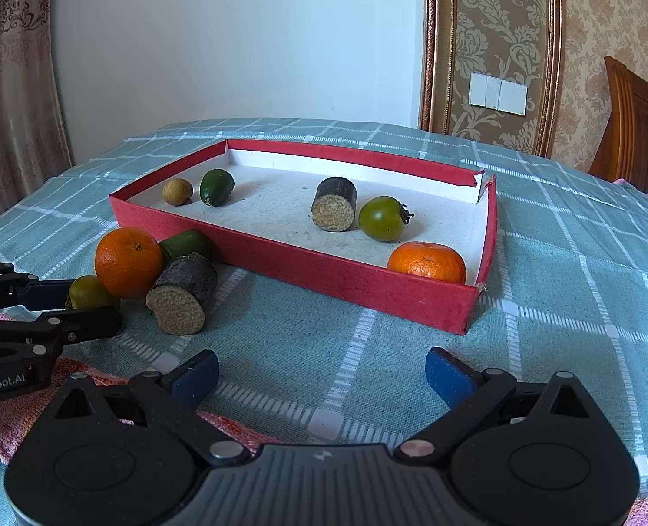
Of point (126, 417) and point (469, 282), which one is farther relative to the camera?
point (469, 282)

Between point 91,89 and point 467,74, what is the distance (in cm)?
119.1

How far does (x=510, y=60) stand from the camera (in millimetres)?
626

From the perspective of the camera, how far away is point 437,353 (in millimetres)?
130

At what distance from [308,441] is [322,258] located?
93 mm

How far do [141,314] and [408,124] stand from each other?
0.874m

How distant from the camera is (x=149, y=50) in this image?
0.740 meters

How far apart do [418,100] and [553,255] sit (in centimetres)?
65.3

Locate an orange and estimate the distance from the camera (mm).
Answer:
[427,263], 167 mm

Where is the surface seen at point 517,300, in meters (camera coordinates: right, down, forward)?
(0.130, 0.024, 0.190)

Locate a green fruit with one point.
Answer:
[186,244]

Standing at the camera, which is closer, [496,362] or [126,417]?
[126,417]

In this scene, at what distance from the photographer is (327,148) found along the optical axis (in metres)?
0.343

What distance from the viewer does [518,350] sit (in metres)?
0.156

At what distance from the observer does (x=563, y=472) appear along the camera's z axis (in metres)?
0.038

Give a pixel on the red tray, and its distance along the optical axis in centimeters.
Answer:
(326, 276), 18.2 centimeters

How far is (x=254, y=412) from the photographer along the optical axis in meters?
0.131

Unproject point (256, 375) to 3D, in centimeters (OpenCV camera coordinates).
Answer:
(-3.3, 5.4, 14.8)

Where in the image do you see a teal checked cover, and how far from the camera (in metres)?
[565, 248], 0.246 metres

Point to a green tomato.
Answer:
[383,218]

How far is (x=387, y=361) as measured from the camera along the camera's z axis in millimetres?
156

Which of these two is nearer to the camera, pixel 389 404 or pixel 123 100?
pixel 389 404
